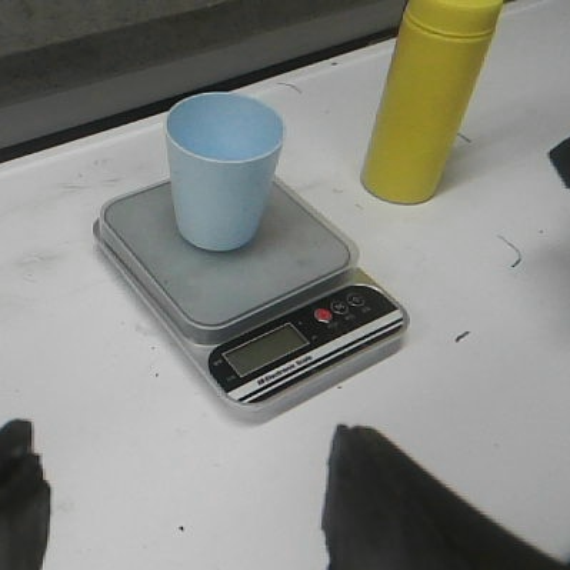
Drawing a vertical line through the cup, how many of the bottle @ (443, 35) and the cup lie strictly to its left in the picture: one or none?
None
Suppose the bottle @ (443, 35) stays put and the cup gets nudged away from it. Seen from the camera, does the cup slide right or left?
Left
